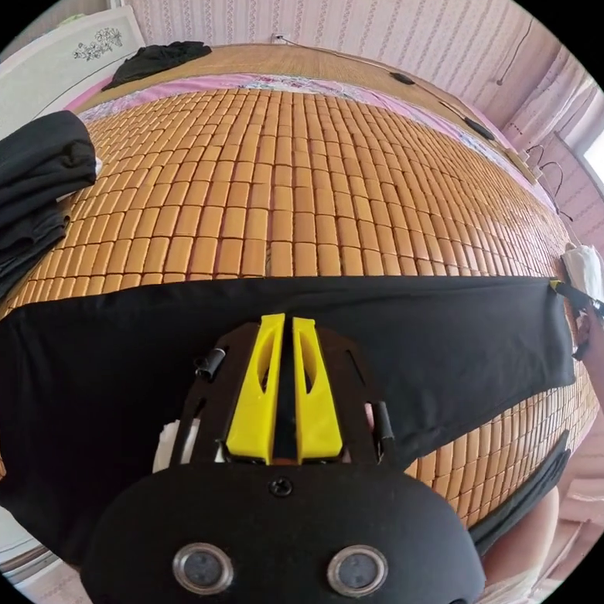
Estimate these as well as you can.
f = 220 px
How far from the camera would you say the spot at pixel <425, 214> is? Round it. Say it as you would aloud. twenty-eight centimetres
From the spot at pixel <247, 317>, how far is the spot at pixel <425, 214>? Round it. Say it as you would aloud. twenty-nine centimetres
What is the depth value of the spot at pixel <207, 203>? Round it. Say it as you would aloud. twenty-three centimetres
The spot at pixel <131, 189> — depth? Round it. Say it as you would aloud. twenty-two centimetres
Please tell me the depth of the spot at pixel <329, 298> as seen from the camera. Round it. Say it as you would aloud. twenty centimetres
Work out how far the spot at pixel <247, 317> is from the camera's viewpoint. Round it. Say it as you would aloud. eighteen centimetres
